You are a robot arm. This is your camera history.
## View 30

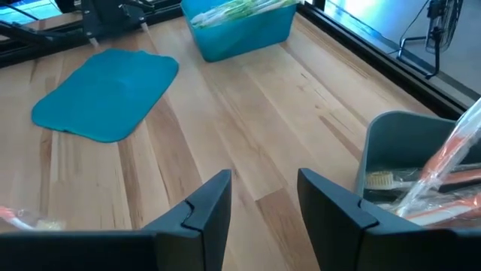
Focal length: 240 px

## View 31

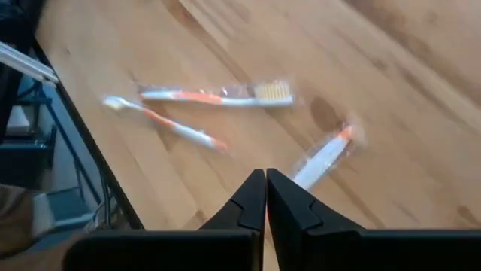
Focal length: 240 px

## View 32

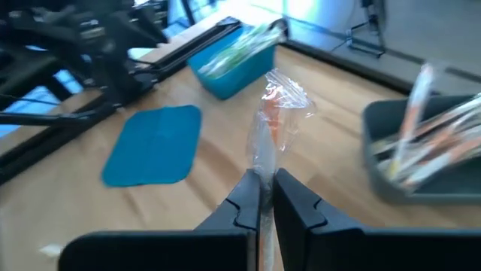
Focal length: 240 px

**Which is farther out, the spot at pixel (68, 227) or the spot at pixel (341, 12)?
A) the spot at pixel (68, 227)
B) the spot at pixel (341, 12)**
B) the spot at pixel (341, 12)

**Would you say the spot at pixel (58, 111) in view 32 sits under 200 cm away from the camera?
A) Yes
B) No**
A) Yes

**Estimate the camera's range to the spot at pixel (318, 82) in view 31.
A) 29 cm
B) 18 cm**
B) 18 cm

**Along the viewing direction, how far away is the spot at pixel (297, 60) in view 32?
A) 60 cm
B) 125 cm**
A) 60 cm

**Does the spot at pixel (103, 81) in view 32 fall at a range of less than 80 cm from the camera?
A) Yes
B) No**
A) Yes

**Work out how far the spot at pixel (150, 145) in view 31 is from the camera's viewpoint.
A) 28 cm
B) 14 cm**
A) 28 cm

